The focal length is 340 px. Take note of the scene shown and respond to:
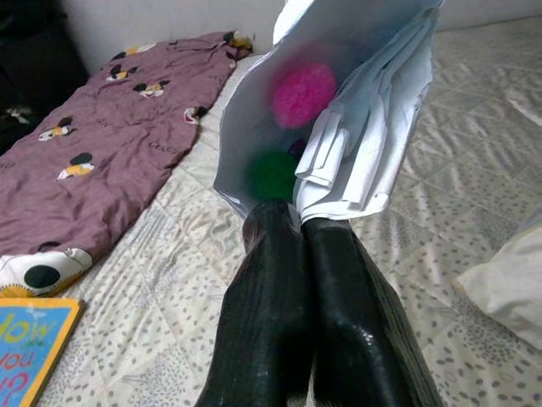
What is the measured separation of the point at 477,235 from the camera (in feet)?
1.668

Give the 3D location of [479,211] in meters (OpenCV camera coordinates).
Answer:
(0.329, 0.016, 0.543)

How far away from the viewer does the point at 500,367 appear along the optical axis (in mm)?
369

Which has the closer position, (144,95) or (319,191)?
(319,191)

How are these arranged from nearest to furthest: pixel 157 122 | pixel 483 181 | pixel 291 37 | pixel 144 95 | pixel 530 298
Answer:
pixel 291 37 < pixel 530 298 < pixel 483 181 < pixel 157 122 < pixel 144 95

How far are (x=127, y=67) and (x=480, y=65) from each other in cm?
120.4

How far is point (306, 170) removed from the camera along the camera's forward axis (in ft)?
0.316

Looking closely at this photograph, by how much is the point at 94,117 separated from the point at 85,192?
1.439 feet

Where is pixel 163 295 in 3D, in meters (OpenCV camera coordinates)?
(-0.163, 0.142, 0.524)

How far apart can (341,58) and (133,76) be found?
136.2 centimetres

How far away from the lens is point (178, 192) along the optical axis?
0.733m

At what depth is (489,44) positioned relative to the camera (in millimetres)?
1035

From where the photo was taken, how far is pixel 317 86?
0.101 m

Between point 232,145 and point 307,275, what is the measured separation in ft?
0.174

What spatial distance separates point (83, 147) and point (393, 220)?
2.740ft

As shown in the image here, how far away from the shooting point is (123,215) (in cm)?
66.3

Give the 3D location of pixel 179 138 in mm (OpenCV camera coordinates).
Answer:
(-236, -162, 894)

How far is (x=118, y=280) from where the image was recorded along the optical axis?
566 millimetres

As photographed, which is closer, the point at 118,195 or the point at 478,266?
the point at 478,266

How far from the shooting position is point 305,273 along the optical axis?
0.066 meters

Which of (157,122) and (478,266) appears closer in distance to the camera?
(478,266)

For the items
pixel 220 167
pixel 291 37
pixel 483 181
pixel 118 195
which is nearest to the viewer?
pixel 291 37

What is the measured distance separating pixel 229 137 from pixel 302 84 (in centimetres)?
2.6
